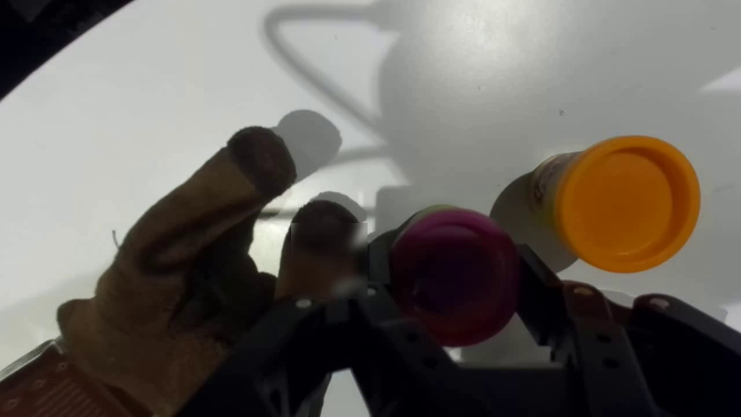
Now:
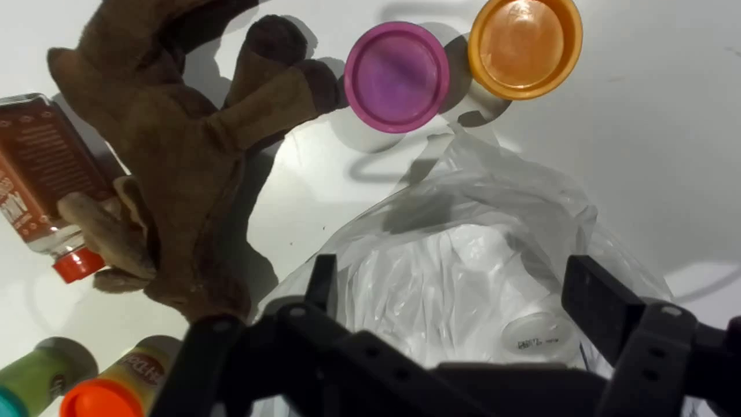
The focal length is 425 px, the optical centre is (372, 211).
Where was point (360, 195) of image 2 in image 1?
hidden
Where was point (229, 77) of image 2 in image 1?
[266, 271]
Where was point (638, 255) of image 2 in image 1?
out of view
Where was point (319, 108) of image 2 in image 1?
hidden
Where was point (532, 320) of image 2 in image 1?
out of view
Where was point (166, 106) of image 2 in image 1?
[212, 356]
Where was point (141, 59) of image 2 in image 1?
[174, 307]
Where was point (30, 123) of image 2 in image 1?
[43, 388]
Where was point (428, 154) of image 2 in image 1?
hidden
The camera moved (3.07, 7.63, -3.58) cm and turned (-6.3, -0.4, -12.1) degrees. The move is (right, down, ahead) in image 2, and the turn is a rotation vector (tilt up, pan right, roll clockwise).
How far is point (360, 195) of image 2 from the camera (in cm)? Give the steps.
Match in image 1: hidden, so can't triangulate
Estimated depth: about 27.4 cm
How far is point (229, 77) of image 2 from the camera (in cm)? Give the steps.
Match in image 1: (266, 271)
Lens distortion: small
Corrected for the turn = (266, 271) rotated by (6.3, 0.4, 12.1) degrees = (265, 201)
Shift in y = 201 - 77 = 124 px
Pixels from centre = 201 - 211 = -10 px
Depth = (focal length * move down - pixels from centre * move ahead) / shift = (425 * 7.63 - (-10) * (-3.58)) / 124 = (3242.75 - 35.8) / 124 = 3206.95 / 124 = 25.9 cm
